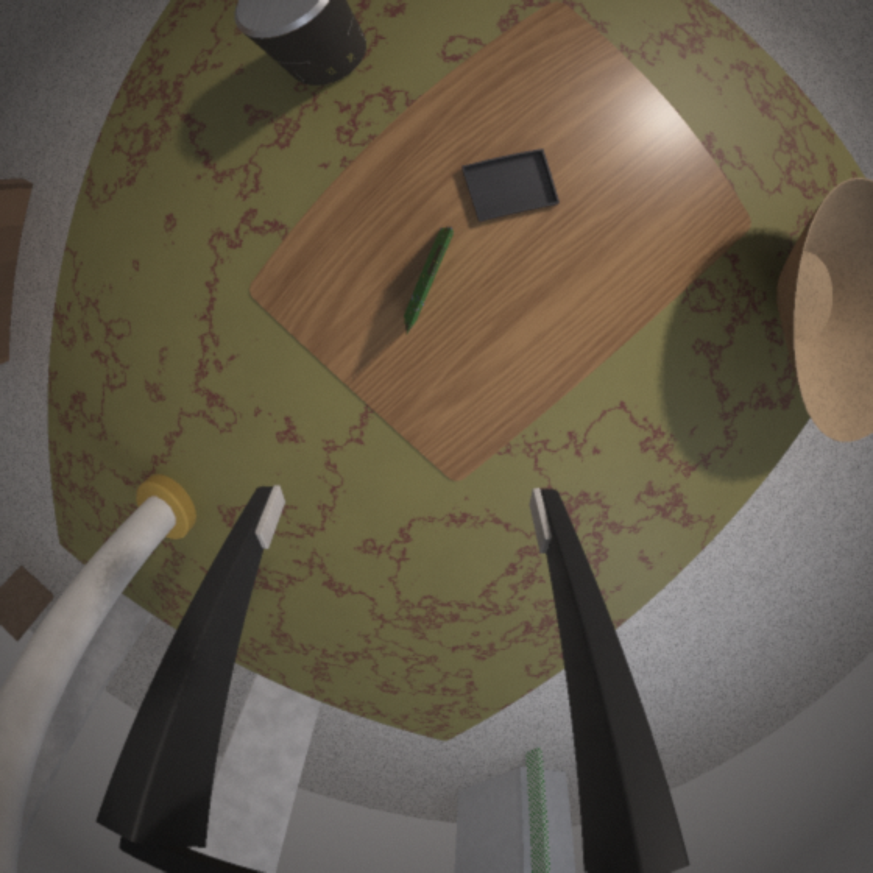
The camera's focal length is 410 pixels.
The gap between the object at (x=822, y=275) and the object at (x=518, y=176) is 19.8 centimetres.
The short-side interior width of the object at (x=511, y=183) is 4.6 centimetres.
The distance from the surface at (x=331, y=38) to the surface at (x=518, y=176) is 18.7 centimetres.
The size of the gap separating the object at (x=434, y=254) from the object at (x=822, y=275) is 25.9 centimetres.
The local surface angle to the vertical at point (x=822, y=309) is 89°.
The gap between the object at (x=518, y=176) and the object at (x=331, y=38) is 13.7 centimetres.
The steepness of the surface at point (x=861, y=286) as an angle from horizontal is 52°.
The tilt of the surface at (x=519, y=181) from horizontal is 0°.
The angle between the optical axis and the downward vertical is 25°.
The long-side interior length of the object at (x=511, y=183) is 6.5 centimetres.
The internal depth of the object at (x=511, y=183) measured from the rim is 0.8 centimetres.
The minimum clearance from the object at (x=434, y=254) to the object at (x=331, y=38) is 16.9 centimetres.
